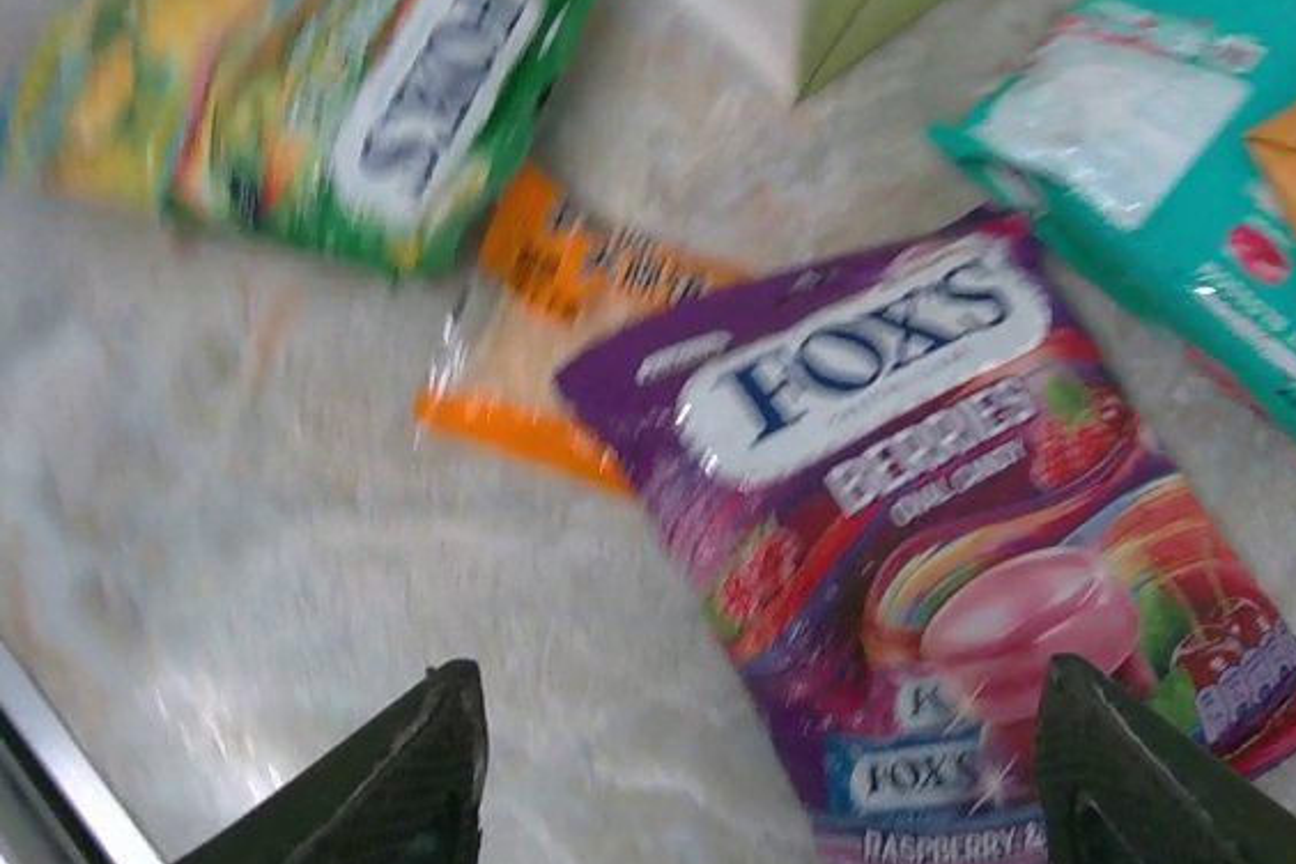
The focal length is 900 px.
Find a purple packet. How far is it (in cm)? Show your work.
Pixel: (963, 515)
Endpoints: (744, 683), (1136, 413)
Size in pixels = √((1136 - 744)² + (683 - 413)²) = 476 px
True size ≈ 11.5 cm
Depth = focal length × true size / size in pixels = 900 × 11.5 / 476 = 21.7 cm
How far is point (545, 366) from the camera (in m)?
0.232
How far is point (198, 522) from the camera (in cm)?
23.5
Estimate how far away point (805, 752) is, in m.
0.187
